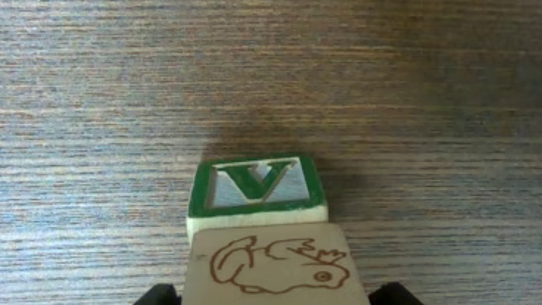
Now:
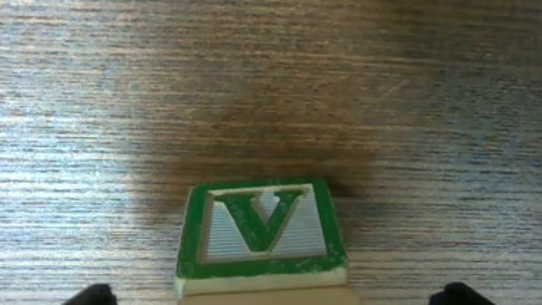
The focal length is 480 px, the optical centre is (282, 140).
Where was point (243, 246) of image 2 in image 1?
[242, 198]
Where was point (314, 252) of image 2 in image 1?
[300, 198]
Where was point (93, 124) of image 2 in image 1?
[114, 112]
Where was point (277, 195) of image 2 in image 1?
[270, 165]
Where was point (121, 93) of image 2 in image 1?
[136, 85]
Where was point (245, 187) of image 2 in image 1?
[242, 161]
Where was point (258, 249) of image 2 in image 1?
[254, 198]
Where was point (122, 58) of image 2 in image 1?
[138, 55]
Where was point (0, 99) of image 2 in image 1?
[39, 94]
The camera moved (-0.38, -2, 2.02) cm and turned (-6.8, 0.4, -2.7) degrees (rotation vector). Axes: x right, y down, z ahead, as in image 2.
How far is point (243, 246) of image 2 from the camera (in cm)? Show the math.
Match in image 1: (242, 198)
Lens distortion: small
Without the rotation = (242, 198) rotated by (6.8, -0.4, 2.7) degrees = (238, 139)
Parallax in y = 139 − 246 = -107 px
Pixels from centre = 139 − 140 = -1 px
Depth = (focal length × move down − pixels from centre × move ahead) ÷ parallax = (480 × (-2) − (-1) × 2.02) ÷ (-107) = (-960 − (-2.02)) ÷ (-107) = -957.98 ÷ (-107) = 9.0 cm
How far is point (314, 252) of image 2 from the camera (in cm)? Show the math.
Match in image 1: (300, 198)
Lens distortion: small
Without the rotation = (300, 198) rotated by (6.8, -0.4, 2.7) degrees = (295, 141)
Parallax in y = 141 − 252 = -111 px
Pixels from centre = 141 − 140 = 1 px
Depth = (focal length × move down − pixels from centre × move ahead) ÷ parallax = (480 × (-2) − 1 × 2.02) ÷ (-111) = (-960 − 2.02) ÷ (-111) = -962.02 ÷ (-111) = 8.7 cm
